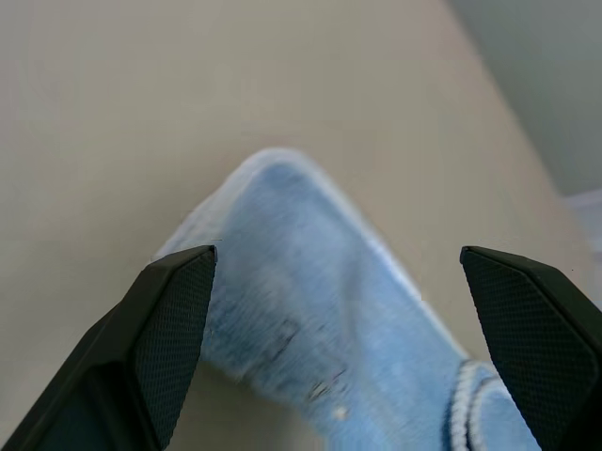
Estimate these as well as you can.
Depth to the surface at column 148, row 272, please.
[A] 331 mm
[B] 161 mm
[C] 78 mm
C
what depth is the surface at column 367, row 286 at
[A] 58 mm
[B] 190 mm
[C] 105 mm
B
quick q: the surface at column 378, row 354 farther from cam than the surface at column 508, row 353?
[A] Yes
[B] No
A
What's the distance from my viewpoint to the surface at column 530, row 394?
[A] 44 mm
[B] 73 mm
B
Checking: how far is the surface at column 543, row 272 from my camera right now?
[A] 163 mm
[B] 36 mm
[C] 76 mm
C
